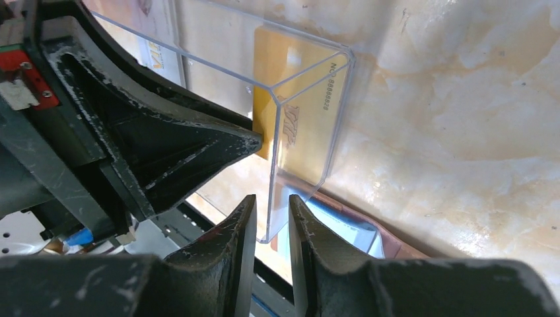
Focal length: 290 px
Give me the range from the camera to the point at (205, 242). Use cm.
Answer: About 8.5 centimetres.
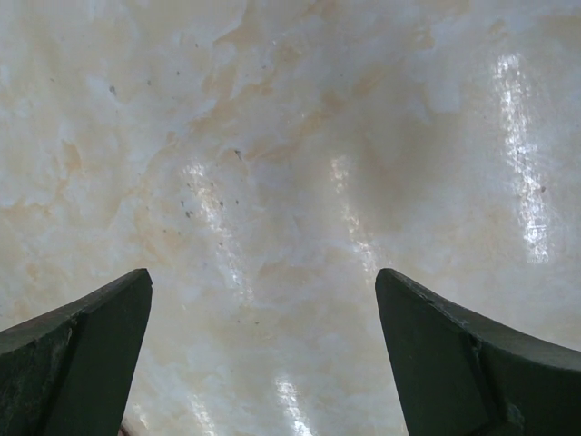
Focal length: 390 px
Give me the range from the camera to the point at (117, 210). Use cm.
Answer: About 25.1 centimetres.
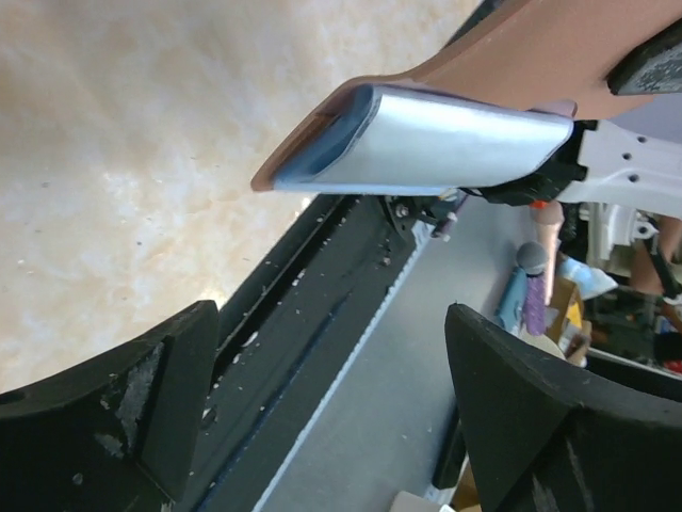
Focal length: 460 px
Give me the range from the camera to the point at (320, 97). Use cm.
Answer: About 36.3 centimetres.
